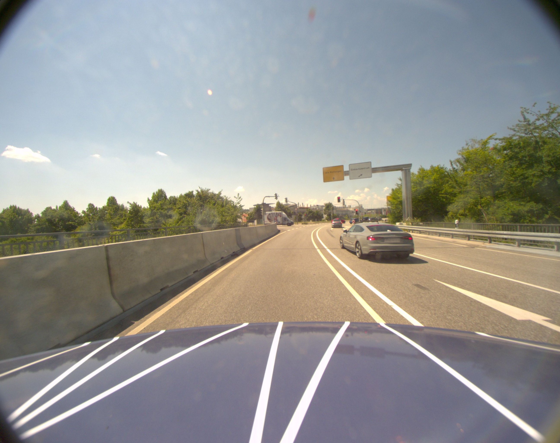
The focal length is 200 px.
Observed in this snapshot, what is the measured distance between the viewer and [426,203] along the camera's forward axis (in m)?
25.2

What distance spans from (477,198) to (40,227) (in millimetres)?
63961

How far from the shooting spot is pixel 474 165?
53.4ft

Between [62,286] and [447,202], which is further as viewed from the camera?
[447,202]

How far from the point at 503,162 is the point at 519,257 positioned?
11.6 metres

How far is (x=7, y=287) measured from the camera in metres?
2.09

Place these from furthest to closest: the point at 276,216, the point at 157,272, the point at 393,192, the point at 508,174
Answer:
the point at 276,216 → the point at 393,192 → the point at 508,174 → the point at 157,272

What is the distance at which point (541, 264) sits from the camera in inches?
253

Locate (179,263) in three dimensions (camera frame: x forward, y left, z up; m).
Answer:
(5.26, 2.72, -1.07)

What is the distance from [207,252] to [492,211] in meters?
20.8

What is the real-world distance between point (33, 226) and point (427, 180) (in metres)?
74.9

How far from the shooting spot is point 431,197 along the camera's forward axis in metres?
24.5

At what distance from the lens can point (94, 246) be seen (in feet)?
19.7

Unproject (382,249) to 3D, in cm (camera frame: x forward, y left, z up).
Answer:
(581, -298, -78)

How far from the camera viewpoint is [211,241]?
7380 millimetres

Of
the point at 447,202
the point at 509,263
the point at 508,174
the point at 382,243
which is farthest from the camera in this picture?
the point at 447,202

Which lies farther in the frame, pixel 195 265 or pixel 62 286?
pixel 195 265

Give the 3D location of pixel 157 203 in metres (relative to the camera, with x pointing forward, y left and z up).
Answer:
(37.48, 23.49, 3.90)

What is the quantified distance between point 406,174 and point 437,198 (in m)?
5.62

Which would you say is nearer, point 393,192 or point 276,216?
point 393,192

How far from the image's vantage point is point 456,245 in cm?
1097

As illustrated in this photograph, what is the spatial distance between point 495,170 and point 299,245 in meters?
17.7

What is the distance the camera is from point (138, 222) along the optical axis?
111ft
